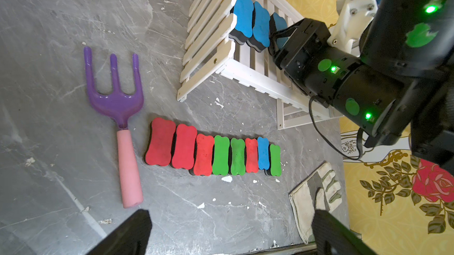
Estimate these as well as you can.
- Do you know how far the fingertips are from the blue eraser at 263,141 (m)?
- 0.331 metres, roughly.
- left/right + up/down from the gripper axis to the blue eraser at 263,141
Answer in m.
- To center the blue eraser at 263,141 on the tool axis, the gripper moves 0.083 metres right and 0.140 metres down.
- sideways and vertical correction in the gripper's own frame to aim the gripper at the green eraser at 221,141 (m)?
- It's 0.013 metres left and 0.102 metres down in the gripper's frame.
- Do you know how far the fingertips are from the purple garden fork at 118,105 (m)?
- 0.247 metres, roughly.
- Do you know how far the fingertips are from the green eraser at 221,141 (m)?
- 0.251 metres, roughly.
